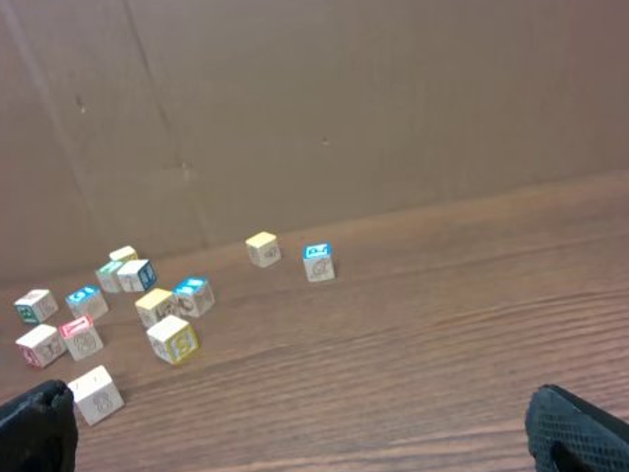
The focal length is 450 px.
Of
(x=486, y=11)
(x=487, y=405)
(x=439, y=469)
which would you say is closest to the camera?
(x=439, y=469)

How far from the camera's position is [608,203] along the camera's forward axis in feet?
1.675

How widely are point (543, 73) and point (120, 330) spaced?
57.7 centimetres

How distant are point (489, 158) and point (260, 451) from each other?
463 mm

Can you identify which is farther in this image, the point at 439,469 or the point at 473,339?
the point at 473,339

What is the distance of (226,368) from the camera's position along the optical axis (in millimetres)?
393

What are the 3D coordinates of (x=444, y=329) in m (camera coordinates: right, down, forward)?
(0.110, 0.079, 0.381)

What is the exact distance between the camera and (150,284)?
22.31 inches

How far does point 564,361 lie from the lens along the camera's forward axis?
12.65 inches

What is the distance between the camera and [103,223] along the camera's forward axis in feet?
2.082

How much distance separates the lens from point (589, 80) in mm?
550

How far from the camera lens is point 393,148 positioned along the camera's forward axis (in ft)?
1.924

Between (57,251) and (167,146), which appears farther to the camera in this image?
(57,251)

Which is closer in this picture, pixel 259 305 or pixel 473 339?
pixel 473 339

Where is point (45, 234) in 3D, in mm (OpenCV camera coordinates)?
(-387, -2, 643)

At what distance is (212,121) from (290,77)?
4.46 inches

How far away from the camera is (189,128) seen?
576 mm

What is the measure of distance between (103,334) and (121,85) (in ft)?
0.982

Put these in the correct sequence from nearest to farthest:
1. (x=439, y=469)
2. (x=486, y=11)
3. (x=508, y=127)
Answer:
(x=439, y=469)
(x=486, y=11)
(x=508, y=127)

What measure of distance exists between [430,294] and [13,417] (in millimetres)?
389

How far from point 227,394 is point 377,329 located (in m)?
0.139

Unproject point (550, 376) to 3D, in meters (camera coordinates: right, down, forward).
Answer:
(0.164, 0.098, 0.312)

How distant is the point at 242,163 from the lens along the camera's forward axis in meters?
0.596
